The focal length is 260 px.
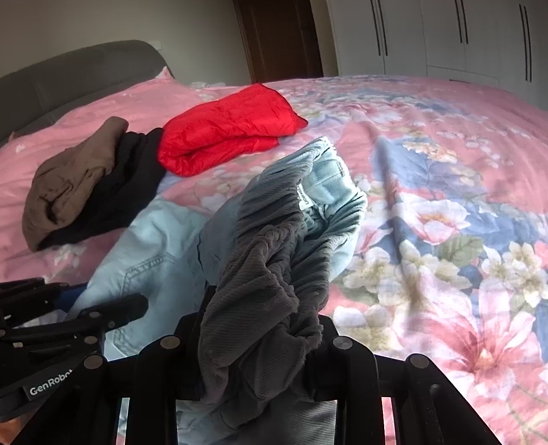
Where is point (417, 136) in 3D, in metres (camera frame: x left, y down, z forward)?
(-0.229, -0.137, 0.355)

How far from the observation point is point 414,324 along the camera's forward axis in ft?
0.475

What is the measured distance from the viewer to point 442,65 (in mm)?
1494

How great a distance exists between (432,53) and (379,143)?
2.023 meters

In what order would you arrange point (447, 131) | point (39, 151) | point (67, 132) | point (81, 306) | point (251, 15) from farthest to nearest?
point (251, 15), point (67, 132), point (39, 151), point (447, 131), point (81, 306)

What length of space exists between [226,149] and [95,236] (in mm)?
236

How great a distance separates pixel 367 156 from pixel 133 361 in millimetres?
336

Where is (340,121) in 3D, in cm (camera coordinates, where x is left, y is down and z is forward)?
(-11.9, -17.8, 42.8)

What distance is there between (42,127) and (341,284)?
3.396ft

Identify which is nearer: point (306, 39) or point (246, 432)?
point (246, 432)

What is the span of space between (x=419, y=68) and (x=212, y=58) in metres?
1.915

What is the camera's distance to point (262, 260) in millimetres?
94

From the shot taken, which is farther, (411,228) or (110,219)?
(110,219)

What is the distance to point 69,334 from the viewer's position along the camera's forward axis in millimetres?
90

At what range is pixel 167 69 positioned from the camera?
1.180 meters

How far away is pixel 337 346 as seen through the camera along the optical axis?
0.075 m

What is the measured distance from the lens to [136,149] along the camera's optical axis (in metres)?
0.364

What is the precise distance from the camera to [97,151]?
31.5 centimetres

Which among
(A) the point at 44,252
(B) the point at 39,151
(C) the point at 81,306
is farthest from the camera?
(B) the point at 39,151

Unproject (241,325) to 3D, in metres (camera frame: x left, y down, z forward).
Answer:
(0.010, 0.033, 0.079)

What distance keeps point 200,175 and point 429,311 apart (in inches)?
13.52

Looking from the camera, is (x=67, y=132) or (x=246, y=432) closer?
(x=246, y=432)

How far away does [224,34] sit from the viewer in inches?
90.22
